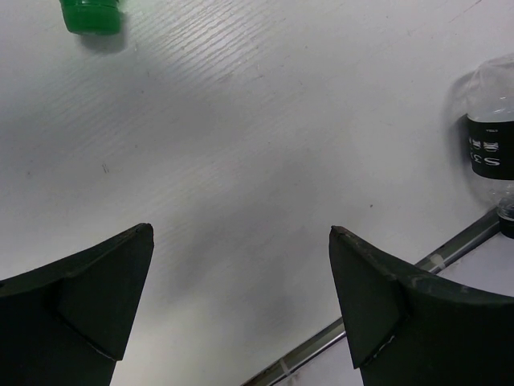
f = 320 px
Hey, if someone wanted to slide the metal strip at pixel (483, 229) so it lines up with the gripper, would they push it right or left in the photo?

left

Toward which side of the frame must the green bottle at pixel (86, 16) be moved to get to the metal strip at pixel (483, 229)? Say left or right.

right

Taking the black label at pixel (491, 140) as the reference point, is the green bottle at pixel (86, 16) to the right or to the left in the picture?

left

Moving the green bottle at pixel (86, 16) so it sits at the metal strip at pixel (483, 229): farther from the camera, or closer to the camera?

farther

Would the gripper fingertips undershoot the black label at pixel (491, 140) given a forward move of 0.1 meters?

No

